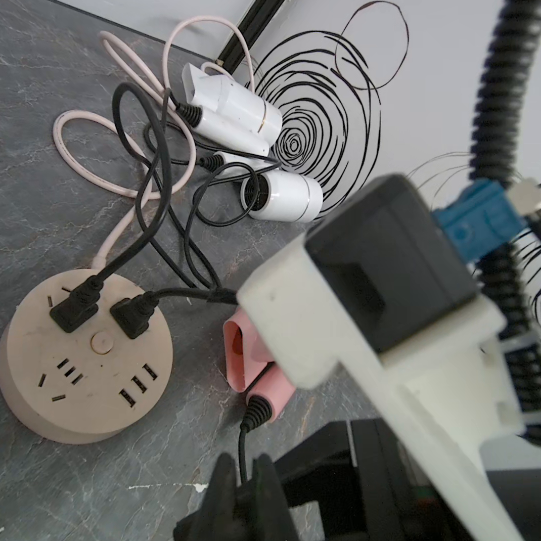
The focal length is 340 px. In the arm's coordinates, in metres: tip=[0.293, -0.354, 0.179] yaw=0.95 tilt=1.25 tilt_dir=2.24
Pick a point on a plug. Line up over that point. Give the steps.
Plug: at (74, 310)
Going straight down, the gripper lands at: (55, 519)
Gap right in the image ≈ -0.035 m (measured in the arm's xy plane; from this camera angle, the point appears right of the landing spot)
Gap up in the image ≈ 0.098 m
Image right, in the arm's axes = (cos(yaw), sin(yaw)) = (cos(0.95), sin(0.95)) = (0.582, 0.813)
Image up, in the arm's axes = (-sin(yaw), cos(yaw)) = (-0.813, 0.582)
Move = gap right × image right + gap up × image up = -0.035 × (0.582, 0.813) + 0.098 × (-0.813, 0.582) = (-0.100, 0.029) m
New position = tip + move = (0.293, -0.354) + (-0.100, 0.029) = (0.193, -0.325) m
Distance to move = √((-0.100)² + 0.029²) = 0.104 m
Lined up already (within 0.02 m)? 0.104 ≥ 0.02, so no
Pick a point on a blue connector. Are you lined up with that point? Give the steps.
Blue connector: at (482, 222)
Going straight down, the gripper lands at: (55, 519)
Gap right in the image ≈ 0.007 m
Gap up in the image ≈ 0.035 m
Image right, in the arm's axes = (cos(yaw), sin(yaw)) = (cos(0.95), sin(0.95)) = (0.582, 0.813)
Image up, in the arm's axes = (-sin(yaw), cos(yaw)) = (-0.813, 0.582)
Move = gap right × image right + gap up × image up = 0.007 × (0.582, 0.813) + 0.035 × (-0.813, 0.582) = (-0.024, 0.026) m
New position = tip + move = (0.293, -0.354) + (-0.024, 0.026) = (0.269, -0.328) m
Distance to move = √((-0.024)² + 0.026²) = 0.035 m
Lined up (within 0.02 m)? 0.035 ≥ 0.02, so no
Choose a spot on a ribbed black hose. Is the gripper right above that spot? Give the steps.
Ribbed black hose: at (499, 144)
Going straight down, the gripper lands at: (55, 519)
Gap right in the image ≈ 0.004 m
Gap up in the image ≈ 0.050 m
Image right, in the arm's axes = (cos(yaw), sin(yaw)) = (cos(0.95), sin(0.95)) = (0.582, 0.813)
Image up, in the arm's axes = (-sin(yaw), cos(yaw)) = (-0.813, 0.582)
Move = gap right × image right + gap up × image up = 0.004 × (0.582, 0.813) + 0.050 × (-0.813, 0.582) = (-0.038, 0.032) m
New position = tip + move = (0.293, -0.354) + (-0.038, 0.032) = (0.255, -0.322) m
Distance to move = √((-0.038)² + 0.032²) = 0.050 m
Lined up (within 0.02 m)? 0.050 ≥ 0.02, so no
